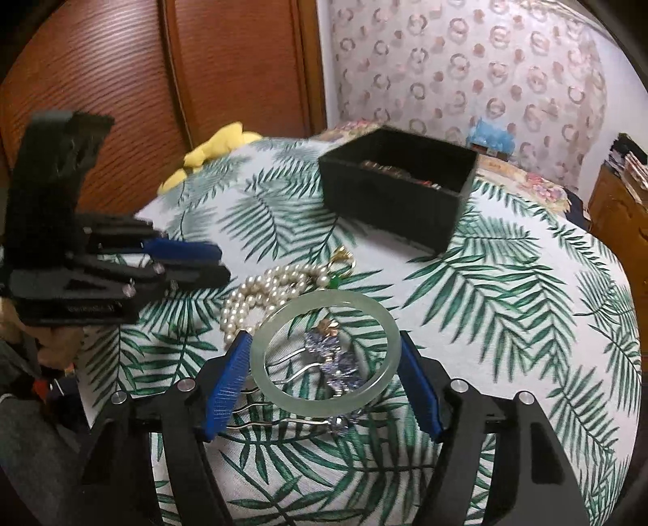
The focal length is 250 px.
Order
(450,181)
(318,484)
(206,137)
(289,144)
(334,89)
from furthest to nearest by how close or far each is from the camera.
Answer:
(334,89) → (206,137) → (289,144) → (450,181) → (318,484)

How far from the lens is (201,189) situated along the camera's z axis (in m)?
0.324

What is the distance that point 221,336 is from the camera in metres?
0.160

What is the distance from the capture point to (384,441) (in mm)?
107

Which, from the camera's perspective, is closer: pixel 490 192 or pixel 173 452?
pixel 173 452

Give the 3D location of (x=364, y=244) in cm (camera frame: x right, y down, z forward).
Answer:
(3.5, -2.4, 20.8)

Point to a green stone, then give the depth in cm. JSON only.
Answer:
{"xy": [335, 281], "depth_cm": 18.0}

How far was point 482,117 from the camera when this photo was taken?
4.384 feet

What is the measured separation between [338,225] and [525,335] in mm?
185

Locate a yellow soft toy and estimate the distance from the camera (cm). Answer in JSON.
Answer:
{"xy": [211, 150], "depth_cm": 61.7}

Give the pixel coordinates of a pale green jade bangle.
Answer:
[324,405]

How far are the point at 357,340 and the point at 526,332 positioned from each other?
0.127 meters

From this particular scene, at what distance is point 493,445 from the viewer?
0.090 meters

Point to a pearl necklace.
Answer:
[251,300]

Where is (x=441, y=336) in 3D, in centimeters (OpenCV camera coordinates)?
(7.6, 4.0, 14.4)

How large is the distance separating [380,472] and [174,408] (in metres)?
0.103

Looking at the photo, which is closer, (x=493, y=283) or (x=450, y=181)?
(x=493, y=283)

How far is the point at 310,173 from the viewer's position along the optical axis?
311 mm

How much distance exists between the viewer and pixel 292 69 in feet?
3.196

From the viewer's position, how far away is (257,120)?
991mm

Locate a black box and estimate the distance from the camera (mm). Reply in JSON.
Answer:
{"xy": [389, 202], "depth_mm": 191}

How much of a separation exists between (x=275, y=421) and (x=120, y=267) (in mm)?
119
